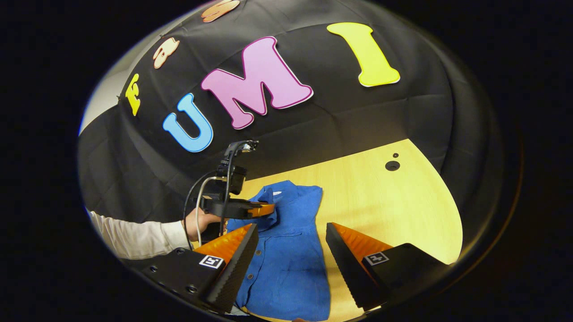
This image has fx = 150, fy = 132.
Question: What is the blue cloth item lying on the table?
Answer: It is a piece of clothing that looks like a shirt or vest.

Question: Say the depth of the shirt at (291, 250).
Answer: about 34.5cm

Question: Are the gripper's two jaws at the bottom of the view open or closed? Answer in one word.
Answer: Open

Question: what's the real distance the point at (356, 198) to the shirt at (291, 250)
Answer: about 26.7cm

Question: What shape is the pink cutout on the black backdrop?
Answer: The letter M

